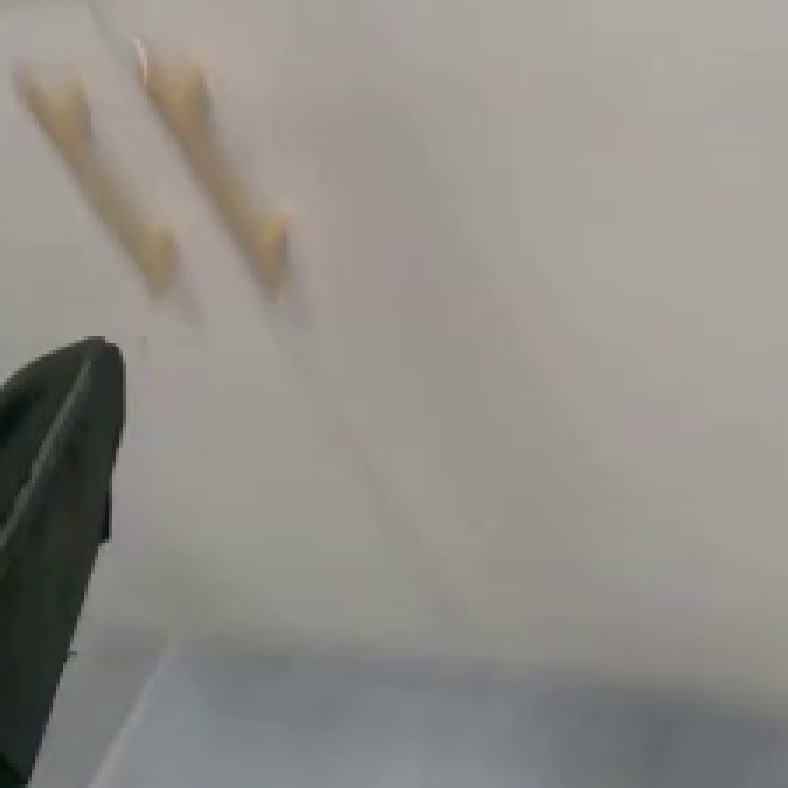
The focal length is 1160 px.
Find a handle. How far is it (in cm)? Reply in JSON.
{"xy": [57, 106], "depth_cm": 60.6}
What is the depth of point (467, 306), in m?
0.640
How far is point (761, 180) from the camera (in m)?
0.516
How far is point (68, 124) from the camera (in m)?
0.612
